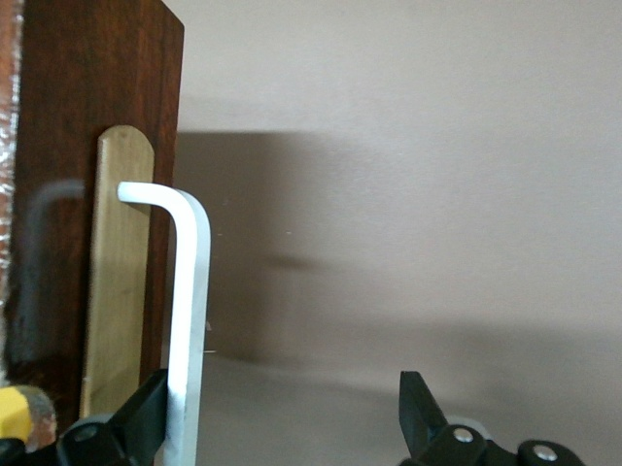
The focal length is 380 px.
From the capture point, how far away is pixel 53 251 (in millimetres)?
126

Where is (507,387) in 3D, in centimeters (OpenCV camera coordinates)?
(12.7, 9.9, 24.5)

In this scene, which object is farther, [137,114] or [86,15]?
[137,114]

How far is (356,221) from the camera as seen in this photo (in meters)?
0.27

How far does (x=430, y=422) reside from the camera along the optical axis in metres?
0.11

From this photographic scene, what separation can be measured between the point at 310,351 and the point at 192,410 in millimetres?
144

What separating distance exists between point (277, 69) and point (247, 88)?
0.088 ft

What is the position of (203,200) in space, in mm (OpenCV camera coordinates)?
(-86, -28, 292)

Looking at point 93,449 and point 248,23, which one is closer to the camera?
point 93,449

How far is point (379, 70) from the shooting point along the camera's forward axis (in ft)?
0.86

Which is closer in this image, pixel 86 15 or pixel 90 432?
pixel 90 432

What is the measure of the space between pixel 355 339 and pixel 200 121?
202 mm

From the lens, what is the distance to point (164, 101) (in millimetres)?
174

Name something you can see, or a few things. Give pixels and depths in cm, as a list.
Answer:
- white handle (190,320): 13.3 cm

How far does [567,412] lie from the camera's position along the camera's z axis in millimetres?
237

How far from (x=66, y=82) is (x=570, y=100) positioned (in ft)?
0.89

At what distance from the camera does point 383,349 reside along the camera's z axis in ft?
0.86

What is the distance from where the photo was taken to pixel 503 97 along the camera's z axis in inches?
9.62
